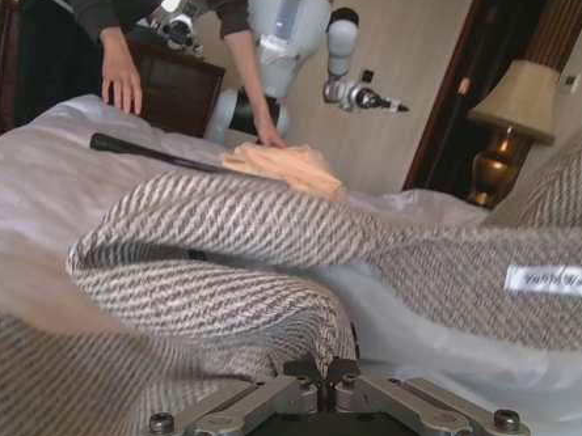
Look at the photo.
* **the spot at pixel [312, 182] z-depth:** 4.0 feet
* **depth margin the spot at pixel [435, 169] over the spot at pixel [536, 136]:** 4.5 feet
* **the spot at pixel [29, 221]/the spot at pixel [386, 18] closer to camera:** The spot at pixel [29, 221]
* **nearest pick (the spot at pixel [185, 34], the spot at pixel [418, 121]):** The spot at pixel [185, 34]
* **straight-line distance the spot at pixel [185, 34] to the spot at pixel [435, 169]:** 9.1 feet
* **the spot at pixel [536, 136]–the spot at pixel [312, 182] distance:** 5.9 feet
